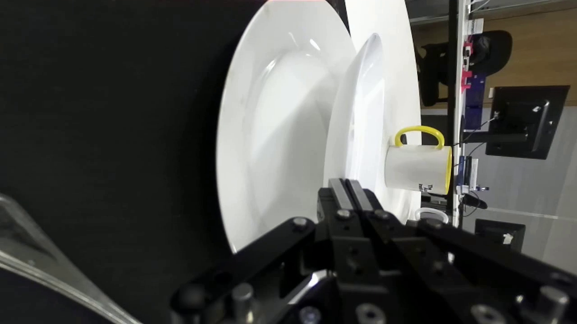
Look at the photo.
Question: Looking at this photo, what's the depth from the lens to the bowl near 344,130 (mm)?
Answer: 184

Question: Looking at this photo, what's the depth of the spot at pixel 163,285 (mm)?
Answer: 164

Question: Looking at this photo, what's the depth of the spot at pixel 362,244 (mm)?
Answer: 98

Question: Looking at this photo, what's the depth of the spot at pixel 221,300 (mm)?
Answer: 81

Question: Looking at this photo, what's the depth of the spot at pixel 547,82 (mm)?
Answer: 3106

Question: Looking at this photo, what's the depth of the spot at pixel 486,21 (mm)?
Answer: 3058

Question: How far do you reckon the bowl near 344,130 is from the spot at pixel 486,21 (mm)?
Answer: 3745

